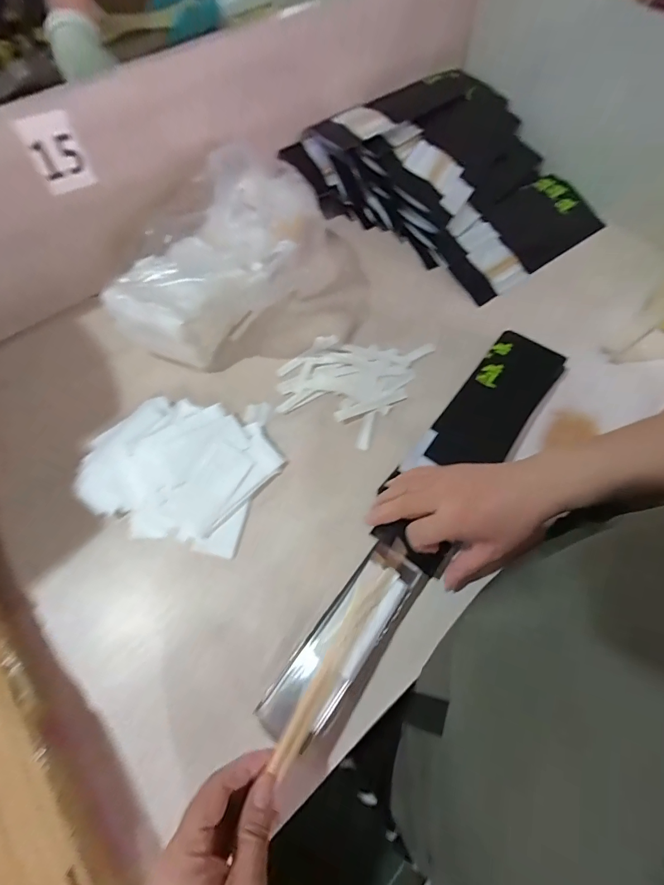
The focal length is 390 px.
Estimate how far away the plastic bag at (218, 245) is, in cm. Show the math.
Edge pixels: (303, 177), (160, 357)
Real span ≈ 28.6 cm
Span in the image = √((303 - 160)² + (357 - 177)²) = 230 px
Depth = focal length · real span / span in the image = 390 · 28.6 / 230 = 48.5 cm
